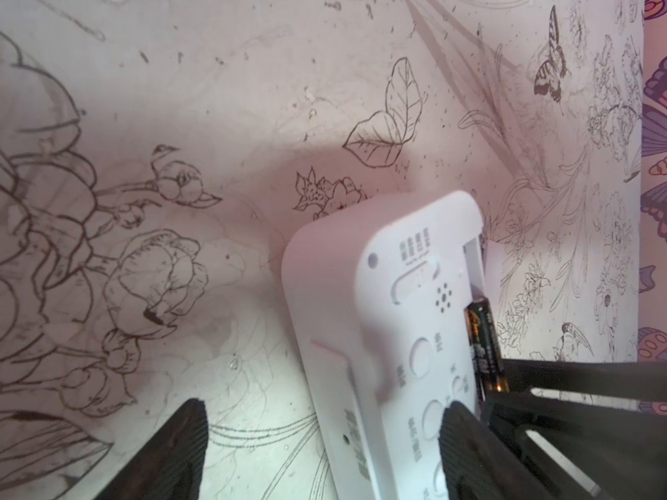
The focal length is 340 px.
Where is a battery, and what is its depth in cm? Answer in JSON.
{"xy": [485, 352], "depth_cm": 13.5}
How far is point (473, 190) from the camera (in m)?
0.223
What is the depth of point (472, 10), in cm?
22.1
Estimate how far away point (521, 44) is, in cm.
26.6
